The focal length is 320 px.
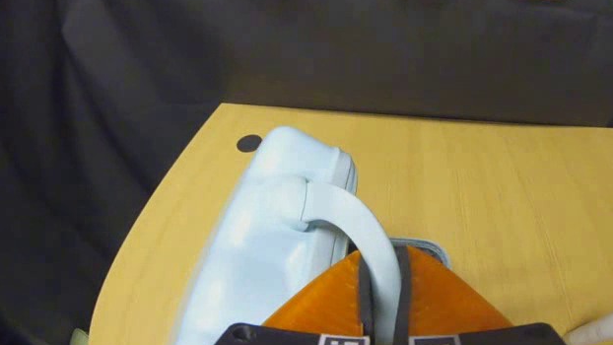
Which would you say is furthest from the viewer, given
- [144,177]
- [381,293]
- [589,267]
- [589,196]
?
[144,177]

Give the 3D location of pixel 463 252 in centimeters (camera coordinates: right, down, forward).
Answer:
(21.9, 14.3, 41.0)

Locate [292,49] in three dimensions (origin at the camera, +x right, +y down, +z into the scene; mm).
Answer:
(-37, -262, 565)

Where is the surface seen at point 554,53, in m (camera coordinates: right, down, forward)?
(0.468, -0.249, 0.424)

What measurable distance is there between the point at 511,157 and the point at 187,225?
616 millimetres

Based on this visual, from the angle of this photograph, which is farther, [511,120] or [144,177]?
[144,177]

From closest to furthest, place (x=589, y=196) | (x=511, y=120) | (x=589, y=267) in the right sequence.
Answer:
(x=589, y=267) → (x=589, y=196) → (x=511, y=120)

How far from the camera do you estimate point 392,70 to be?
550mm

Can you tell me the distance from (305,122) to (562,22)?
0.58 m

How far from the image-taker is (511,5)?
37.6 centimetres

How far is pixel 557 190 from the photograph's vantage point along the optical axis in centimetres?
43.9

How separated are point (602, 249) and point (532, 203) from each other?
166 millimetres

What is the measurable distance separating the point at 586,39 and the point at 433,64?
33.6 centimetres

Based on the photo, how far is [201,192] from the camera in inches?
22.51

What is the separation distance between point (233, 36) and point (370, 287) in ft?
1.98

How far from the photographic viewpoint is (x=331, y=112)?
26.88 inches

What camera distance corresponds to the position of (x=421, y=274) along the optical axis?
0.12m

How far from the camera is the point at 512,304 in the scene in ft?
1.10

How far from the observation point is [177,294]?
0.43 meters

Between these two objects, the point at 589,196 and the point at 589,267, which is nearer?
the point at 589,267

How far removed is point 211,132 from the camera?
27.35 inches

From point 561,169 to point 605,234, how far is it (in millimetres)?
184

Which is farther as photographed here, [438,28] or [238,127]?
[238,127]
